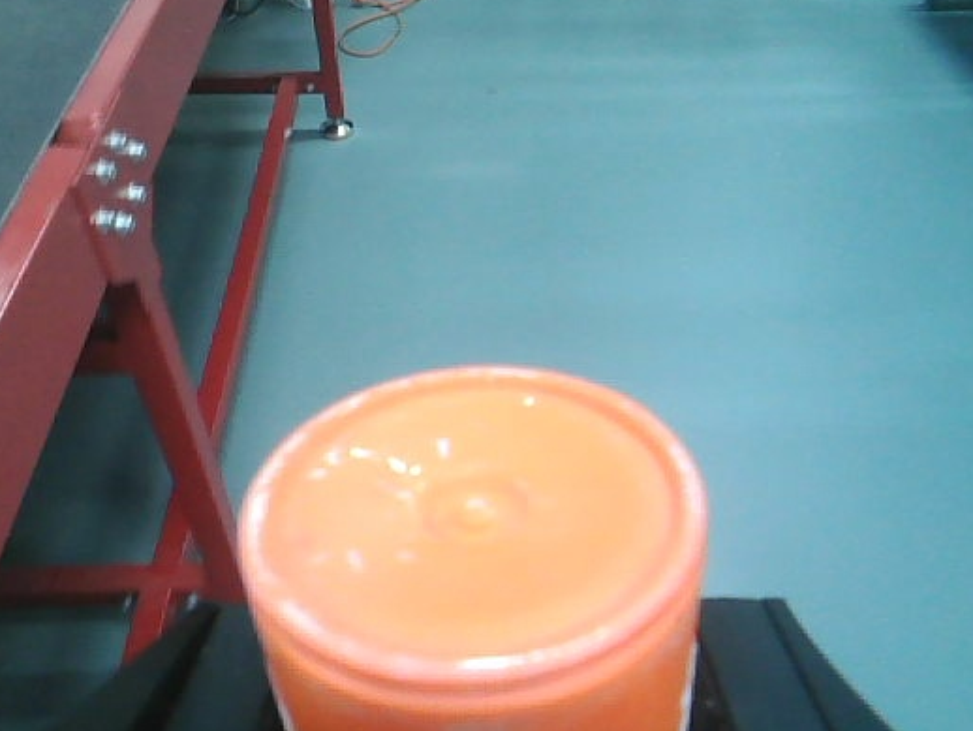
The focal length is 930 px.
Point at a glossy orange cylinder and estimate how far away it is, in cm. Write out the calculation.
Pixel: (476, 553)
Edge pixels: (256, 626), (697, 626)
Size in the image = 697 - 256 = 441 px
Actual size ≈ 4.6 cm
Depth = focal length · actual size / size in the image = 930 · 4.6 / 441 = 9.7 cm
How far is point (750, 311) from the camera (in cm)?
175.9
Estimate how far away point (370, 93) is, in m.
2.301
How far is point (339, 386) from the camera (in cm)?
160.9
